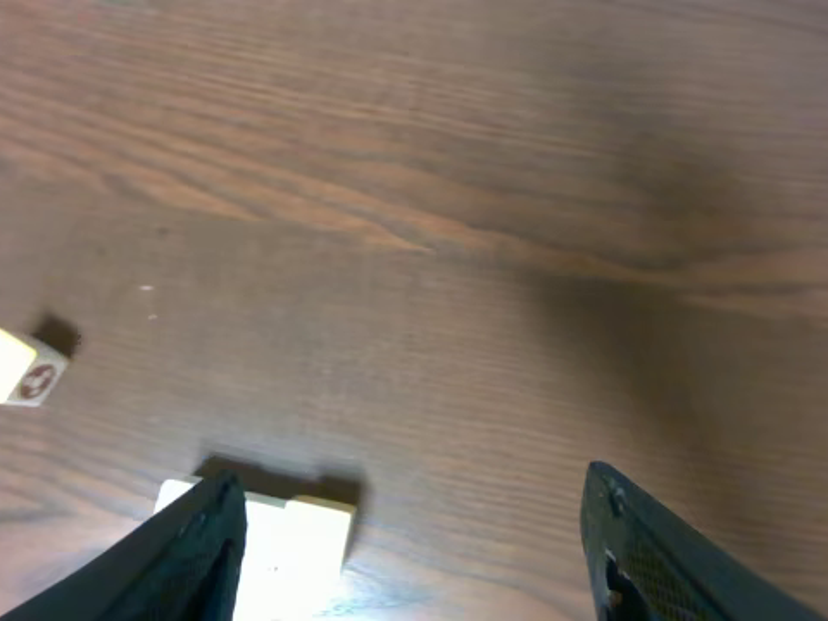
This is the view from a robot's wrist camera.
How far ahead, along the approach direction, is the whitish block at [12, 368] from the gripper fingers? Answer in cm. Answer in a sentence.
Moving straight along its axis, the tool tip reaches the level of the whitish block at [12, 368] after 17.2 cm.

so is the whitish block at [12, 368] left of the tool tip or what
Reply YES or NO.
YES.

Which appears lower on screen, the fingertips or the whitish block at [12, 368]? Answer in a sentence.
The fingertips are lower in the picture.

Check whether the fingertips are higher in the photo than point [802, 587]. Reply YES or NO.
YES.

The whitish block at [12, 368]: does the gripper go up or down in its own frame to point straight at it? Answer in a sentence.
In the gripper frame, pointing straight at the whitish block at [12, 368] requires the gripper to move down.

